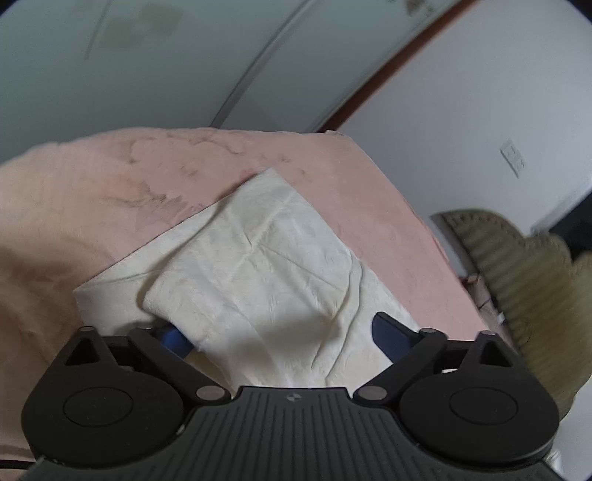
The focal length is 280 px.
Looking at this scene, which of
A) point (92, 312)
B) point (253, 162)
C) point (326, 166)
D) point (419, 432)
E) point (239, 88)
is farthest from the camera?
point (239, 88)

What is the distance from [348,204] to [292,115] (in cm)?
88.0

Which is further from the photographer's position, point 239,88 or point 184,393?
point 239,88

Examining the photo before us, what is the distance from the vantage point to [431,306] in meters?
0.455

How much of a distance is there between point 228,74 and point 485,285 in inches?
60.53

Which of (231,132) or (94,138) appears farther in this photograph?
(231,132)

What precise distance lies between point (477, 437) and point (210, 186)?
0.787ft

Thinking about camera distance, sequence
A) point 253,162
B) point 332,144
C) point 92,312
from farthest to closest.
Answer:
point 332,144, point 253,162, point 92,312

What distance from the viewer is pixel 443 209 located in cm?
134.7

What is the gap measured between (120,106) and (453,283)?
0.893 metres

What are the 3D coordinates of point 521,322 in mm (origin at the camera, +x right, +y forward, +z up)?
(1378, 1206, -431)

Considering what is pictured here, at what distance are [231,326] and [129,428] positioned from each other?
0.368 ft

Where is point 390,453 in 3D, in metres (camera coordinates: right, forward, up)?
(0.019, 0.042, -0.040)

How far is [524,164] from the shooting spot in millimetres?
1036

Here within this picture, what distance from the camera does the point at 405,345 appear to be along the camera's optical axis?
0.361 feet

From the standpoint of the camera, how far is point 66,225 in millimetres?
130

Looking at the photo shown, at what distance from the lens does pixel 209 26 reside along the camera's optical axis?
0.431 metres

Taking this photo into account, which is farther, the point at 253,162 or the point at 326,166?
the point at 326,166

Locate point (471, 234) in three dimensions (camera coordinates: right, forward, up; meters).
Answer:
(0.950, 1.258, 0.085)

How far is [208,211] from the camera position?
211mm

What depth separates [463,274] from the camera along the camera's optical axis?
1.355 meters

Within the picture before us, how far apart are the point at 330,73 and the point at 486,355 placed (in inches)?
46.84

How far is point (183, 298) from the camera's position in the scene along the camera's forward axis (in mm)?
143
